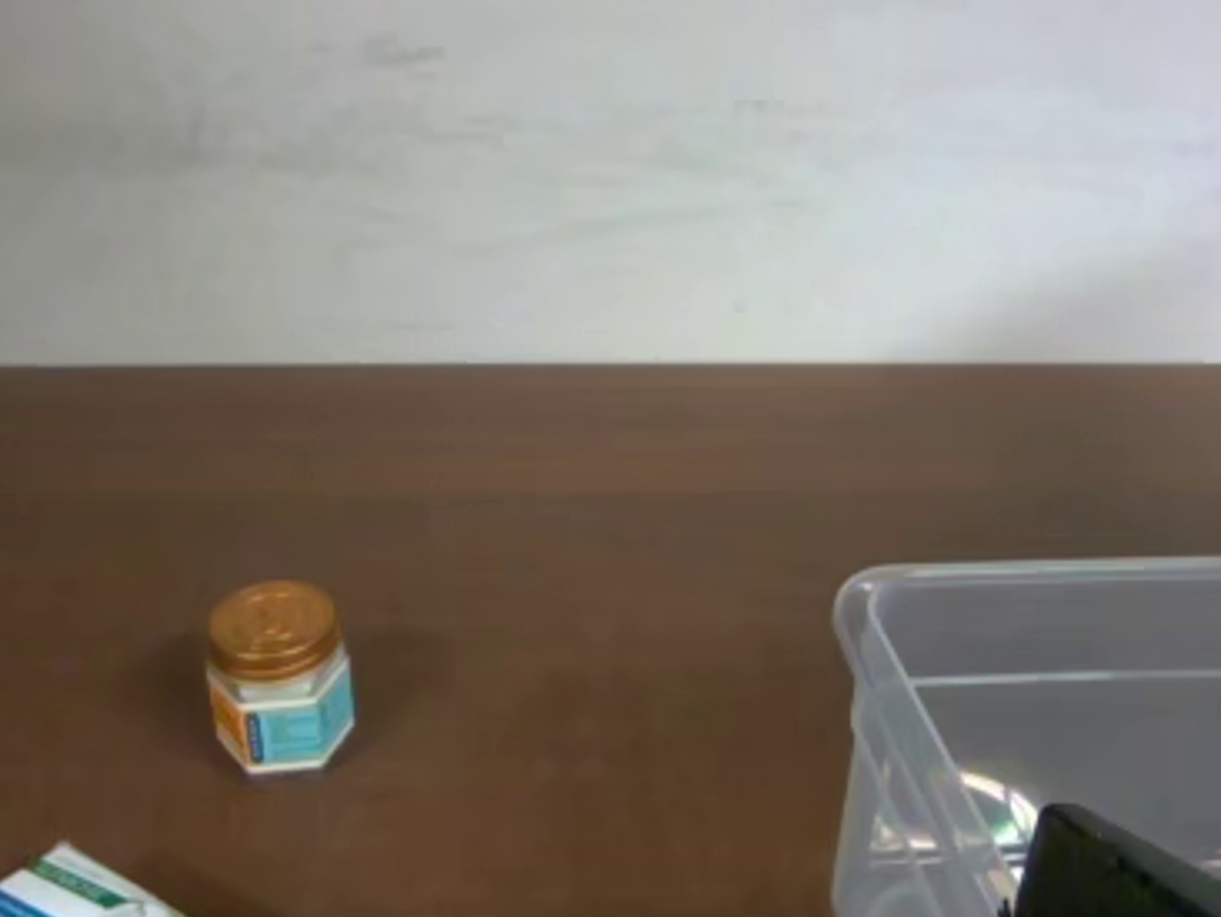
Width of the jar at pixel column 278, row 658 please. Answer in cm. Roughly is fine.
around 4 centimetres

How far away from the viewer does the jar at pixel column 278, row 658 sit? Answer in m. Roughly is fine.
around 0.32 metres

